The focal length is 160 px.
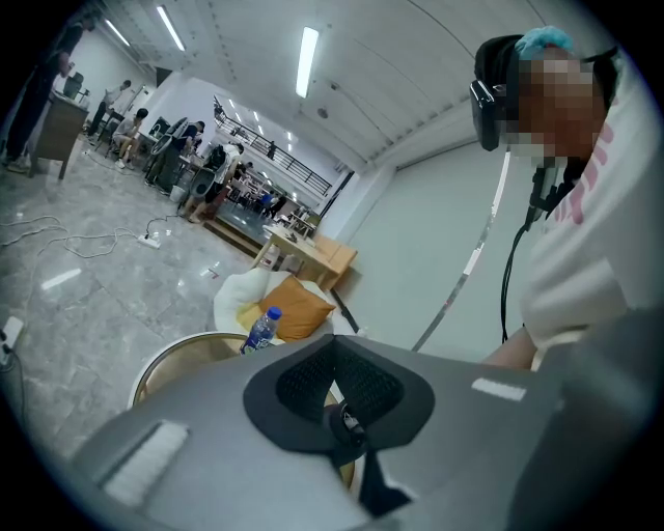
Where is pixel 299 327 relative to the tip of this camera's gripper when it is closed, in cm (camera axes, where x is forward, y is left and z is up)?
(78.9, 21.6, -34.9)

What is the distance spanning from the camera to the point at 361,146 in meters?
2.69

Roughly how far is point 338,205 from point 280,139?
4201 millimetres

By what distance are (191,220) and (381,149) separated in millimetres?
3539

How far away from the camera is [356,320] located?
4.163 feet

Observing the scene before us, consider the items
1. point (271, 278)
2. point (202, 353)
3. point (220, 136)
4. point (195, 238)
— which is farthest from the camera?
point (220, 136)

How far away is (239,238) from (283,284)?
203.4 cm

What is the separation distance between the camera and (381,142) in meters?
2.29

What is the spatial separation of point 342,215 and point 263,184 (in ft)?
14.09

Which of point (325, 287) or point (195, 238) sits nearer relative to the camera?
point (325, 287)

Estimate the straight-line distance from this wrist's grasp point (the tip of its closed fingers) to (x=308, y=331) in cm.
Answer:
89.1

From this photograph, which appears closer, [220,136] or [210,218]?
[210,218]

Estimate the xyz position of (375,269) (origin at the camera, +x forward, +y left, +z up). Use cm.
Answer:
(144.8, -39.6, -7.1)

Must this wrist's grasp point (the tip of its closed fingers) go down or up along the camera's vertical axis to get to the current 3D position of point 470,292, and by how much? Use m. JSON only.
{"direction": "down", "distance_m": 0.104}

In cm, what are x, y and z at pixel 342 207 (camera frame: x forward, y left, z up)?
(300.1, -19.1, 107.1)

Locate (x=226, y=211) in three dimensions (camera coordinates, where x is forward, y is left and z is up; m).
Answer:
(3.294, 2.615, 1.244)

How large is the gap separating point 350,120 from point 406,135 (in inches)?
40.82

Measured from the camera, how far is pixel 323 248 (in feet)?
7.59

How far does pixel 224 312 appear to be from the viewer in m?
0.84

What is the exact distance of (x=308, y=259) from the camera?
1351 millimetres

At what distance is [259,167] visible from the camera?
5.11 meters

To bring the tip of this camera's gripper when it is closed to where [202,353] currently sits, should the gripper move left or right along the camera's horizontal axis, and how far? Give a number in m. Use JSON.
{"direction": "left", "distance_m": 0.422}

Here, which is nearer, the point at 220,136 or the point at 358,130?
the point at 358,130

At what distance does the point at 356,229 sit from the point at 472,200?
1.64m

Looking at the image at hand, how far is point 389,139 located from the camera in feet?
6.93

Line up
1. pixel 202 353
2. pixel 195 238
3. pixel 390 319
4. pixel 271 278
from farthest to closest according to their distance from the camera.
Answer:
pixel 195 238 → pixel 271 278 → pixel 390 319 → pixel 202 353

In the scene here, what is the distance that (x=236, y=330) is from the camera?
79.0cm
